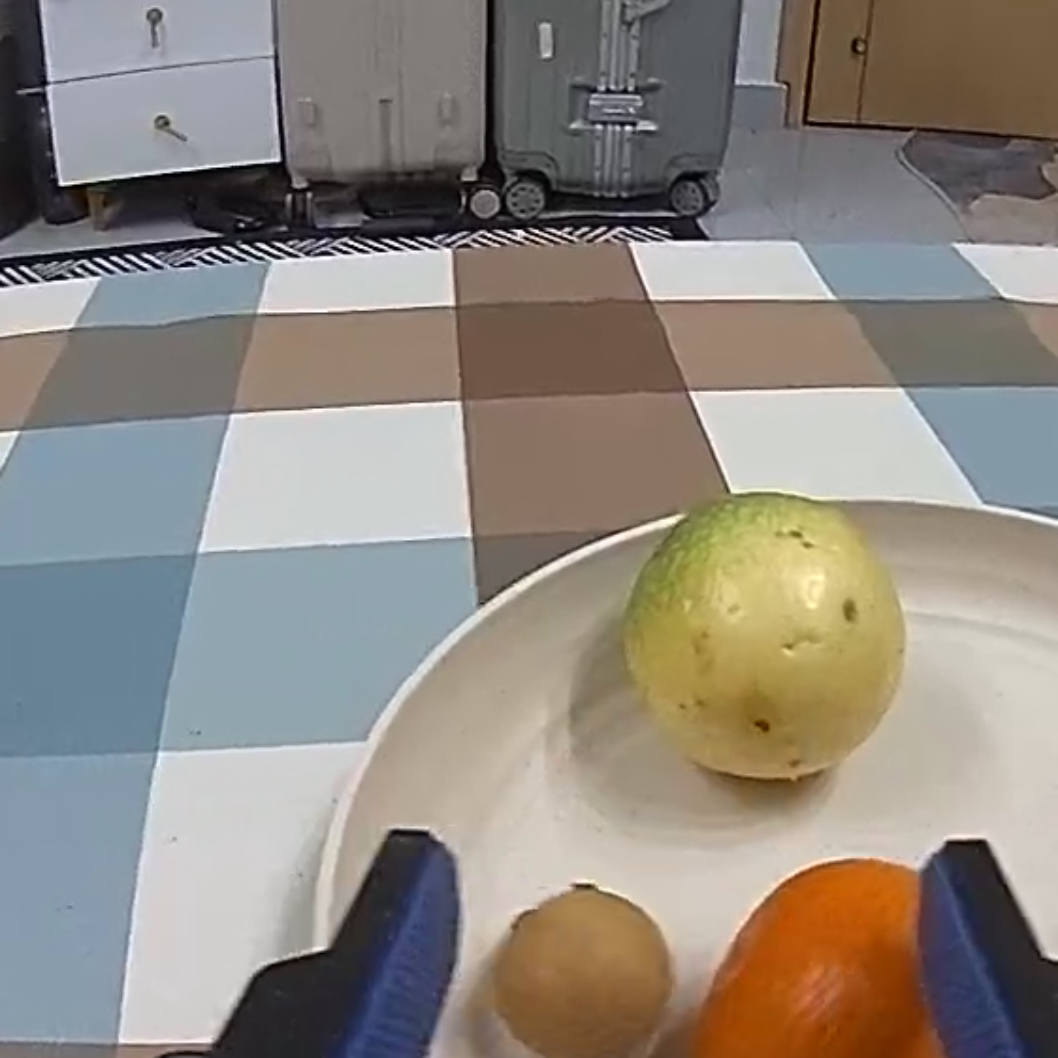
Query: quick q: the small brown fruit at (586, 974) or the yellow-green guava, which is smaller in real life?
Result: The small brown fruit.
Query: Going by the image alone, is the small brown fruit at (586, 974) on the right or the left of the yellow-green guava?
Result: Left.
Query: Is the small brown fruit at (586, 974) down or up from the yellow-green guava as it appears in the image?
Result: Down.
